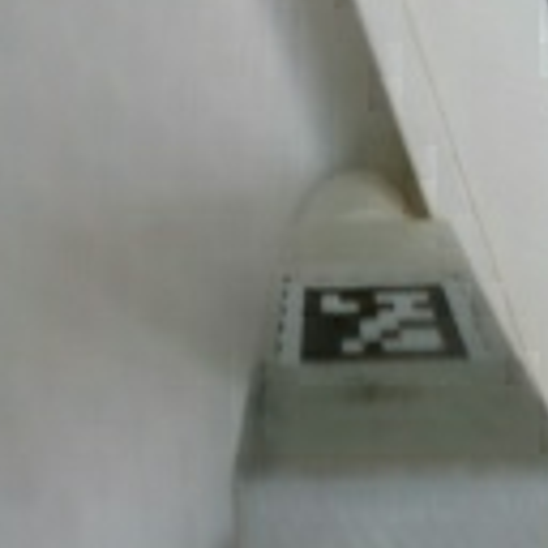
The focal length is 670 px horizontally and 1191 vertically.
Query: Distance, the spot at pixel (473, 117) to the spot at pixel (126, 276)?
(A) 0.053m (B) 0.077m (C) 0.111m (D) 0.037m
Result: (B)
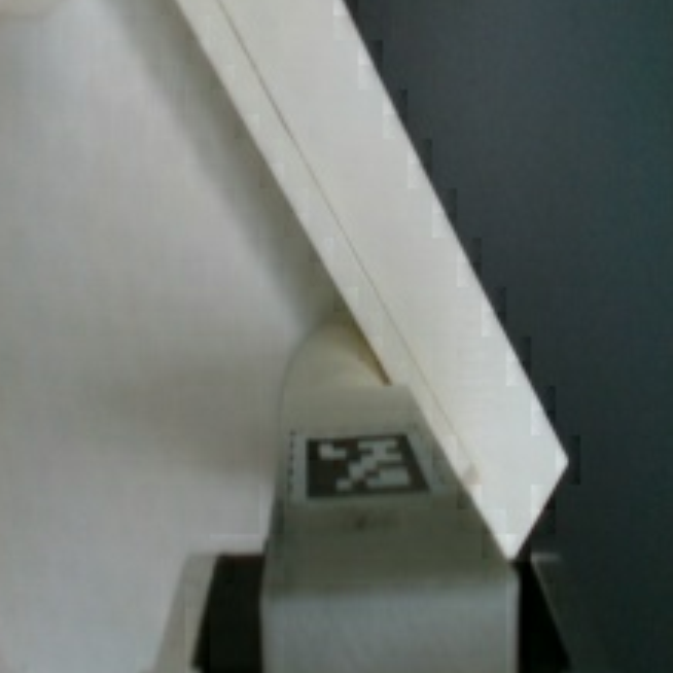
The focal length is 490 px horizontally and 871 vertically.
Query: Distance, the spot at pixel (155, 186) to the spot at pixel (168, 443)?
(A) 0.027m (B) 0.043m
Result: (B)
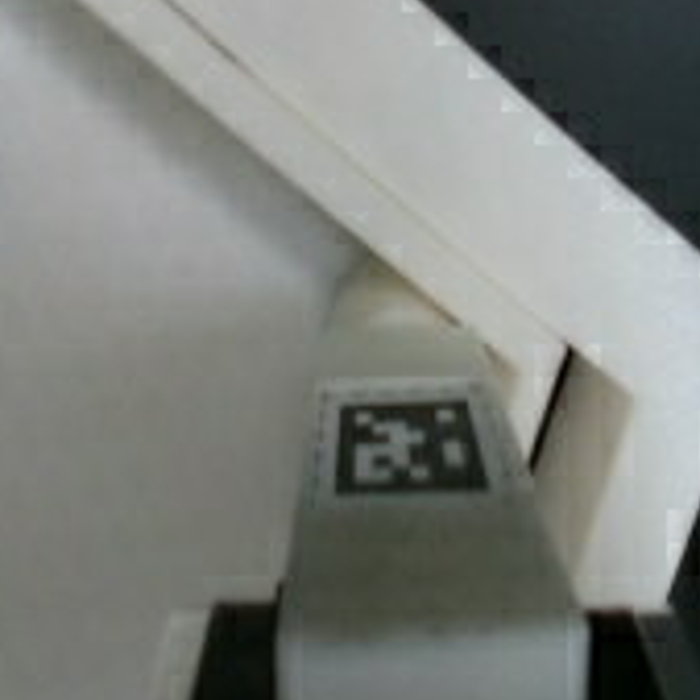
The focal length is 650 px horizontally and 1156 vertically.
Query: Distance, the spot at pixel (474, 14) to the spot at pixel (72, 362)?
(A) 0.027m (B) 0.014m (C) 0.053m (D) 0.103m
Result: (D)
